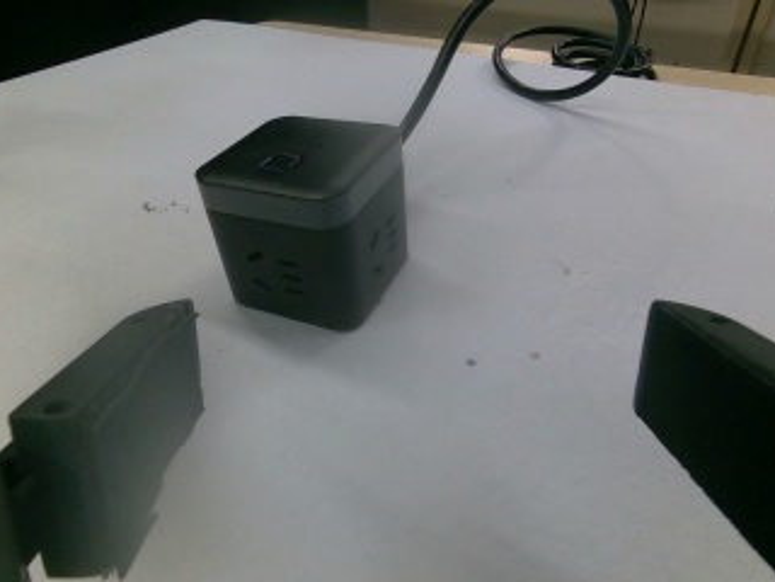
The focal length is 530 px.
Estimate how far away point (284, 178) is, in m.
0.171
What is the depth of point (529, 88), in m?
0.350
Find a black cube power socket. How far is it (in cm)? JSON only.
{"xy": [301, 187], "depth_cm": 16.6}
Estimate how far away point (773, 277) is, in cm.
19.8
